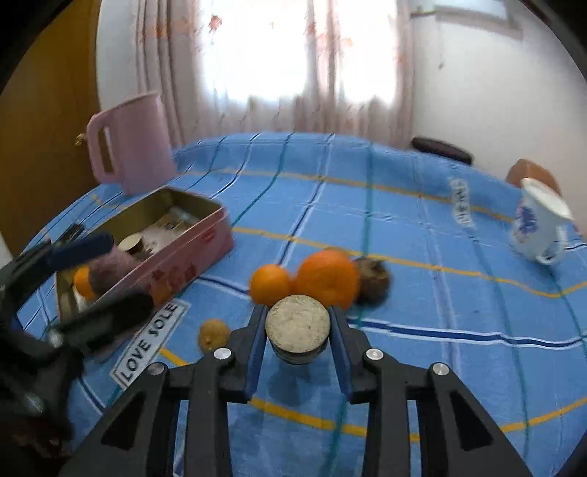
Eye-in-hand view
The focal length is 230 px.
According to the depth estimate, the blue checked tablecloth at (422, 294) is 6.8 inches from the camera.
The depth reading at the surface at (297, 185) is 13.4 inches.
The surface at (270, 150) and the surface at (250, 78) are 36.5 inches apart.
